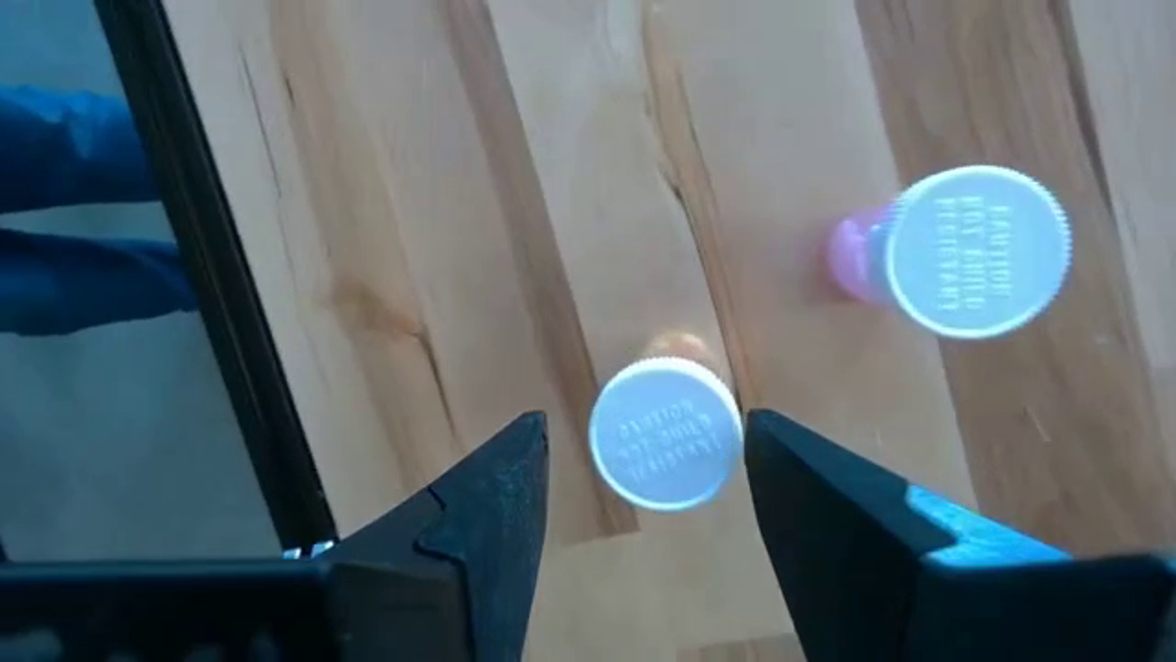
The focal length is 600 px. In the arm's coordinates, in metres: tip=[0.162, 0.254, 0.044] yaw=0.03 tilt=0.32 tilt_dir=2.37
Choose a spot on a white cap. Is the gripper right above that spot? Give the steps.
White cap: at (666, 433)
Spot straight below the gripper: (657, 432)
Offset right in the image ≈ 0.002 m
Offset up in the image ≈ 0.003 m
Image right, in the arm's axes = (cos(yaw), sin(yaw)) = (cos(0.03), sin(0.03)) = (1.000, 0.030)
Image up, in the arm's axes = (-sin(yaw), cos(yaw)) = (-0.030, 1.000)
Move = offset right × image right + offset up × image up = 0.002 × (1.000, 0.030) + 0.003 × (-0.030, 1.000) = (0.002, 0.003) m
New position = tip + move = (0.162, 0.254) + (0.002, 0.003) = (0.164, 0.257) m
Distance to move = √(0.002² + 0.003²) = 0.004 m
Lined up (within 0.02 m)? 0.004 < 0.02, so yes
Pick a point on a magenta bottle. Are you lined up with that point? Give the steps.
Magenta bottle: at (974, 254)
Spot straight below the gripper: (657, 432)
Offset right in the image ≈ 0.048 m
Offset up in the image ≈ 0.034 m
Image right, in the arm's axes = (cos(yaw), sin(yaw)) = (cos(0.03), sin(0.03)) = (1.000, 0.030)
Image up, in the arm's axes = (-sin(yaw), cos(yaw)) = (-0.030, 1.000)
Move = offset right × image right + offset up × image up = 0.048 × (1.000, 0.030) + 0.034 × (-0.030, 1.000) = (0.047, 0.035) m
New position = tip + move = (0.162, 0.254) + (0.047, 0.035) = (0.209, 0.289) m
Distance to move = √(0.047² + 0.035²) = 0.059 m
Lined up (within 0.02 m)? 0.059 ≥ 0.02, so no
